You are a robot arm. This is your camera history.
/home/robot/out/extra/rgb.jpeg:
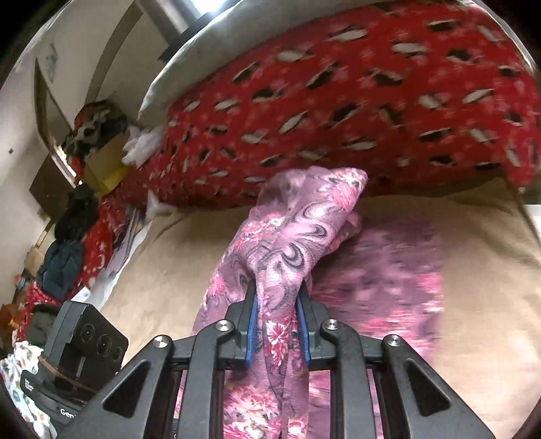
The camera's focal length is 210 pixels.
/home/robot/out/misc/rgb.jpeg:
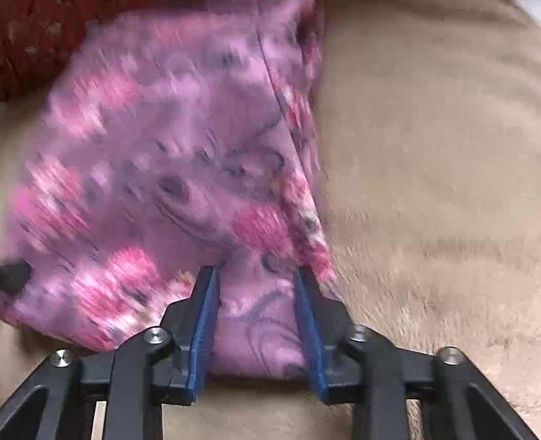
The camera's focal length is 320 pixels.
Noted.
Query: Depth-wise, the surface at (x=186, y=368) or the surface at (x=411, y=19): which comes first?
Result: the surface at (x=186, y=368)
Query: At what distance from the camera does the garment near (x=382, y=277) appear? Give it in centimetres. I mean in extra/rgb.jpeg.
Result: about 17.3 cm
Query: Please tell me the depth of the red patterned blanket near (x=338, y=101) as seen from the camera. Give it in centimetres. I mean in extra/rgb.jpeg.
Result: about 23.1 cm
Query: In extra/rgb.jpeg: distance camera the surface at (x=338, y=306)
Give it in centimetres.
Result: about 17.6 cm
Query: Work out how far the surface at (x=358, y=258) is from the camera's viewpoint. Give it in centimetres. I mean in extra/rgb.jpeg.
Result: about 20.1 cm
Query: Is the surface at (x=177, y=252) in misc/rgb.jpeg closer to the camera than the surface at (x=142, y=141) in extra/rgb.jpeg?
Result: yep
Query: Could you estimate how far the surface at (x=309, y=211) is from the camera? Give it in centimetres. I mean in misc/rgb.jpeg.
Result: about 12.2 cm
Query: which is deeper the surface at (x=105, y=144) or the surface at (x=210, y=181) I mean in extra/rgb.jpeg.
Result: the surface at (x=105, y=144)
